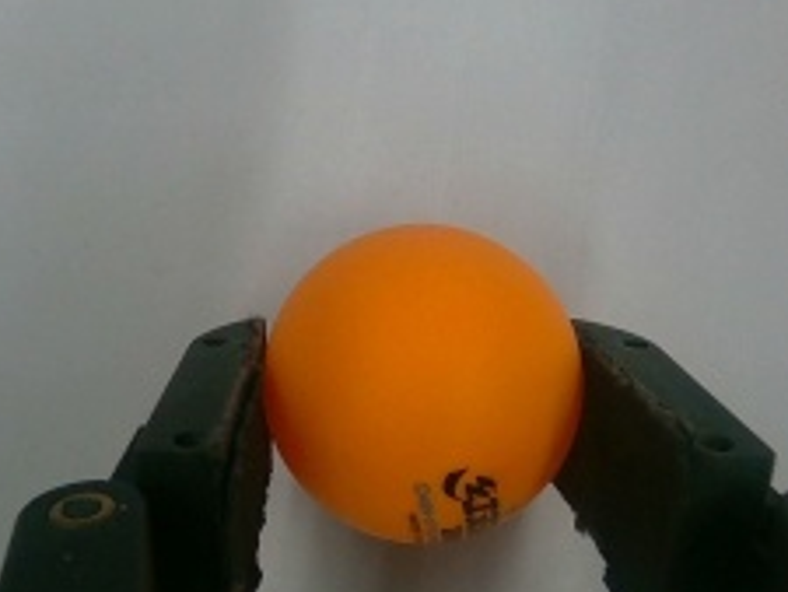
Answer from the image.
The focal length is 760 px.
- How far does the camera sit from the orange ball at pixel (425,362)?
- The camera is 73 millimeters from the orange ball at pixel (425,362).
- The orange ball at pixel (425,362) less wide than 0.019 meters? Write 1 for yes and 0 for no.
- 0
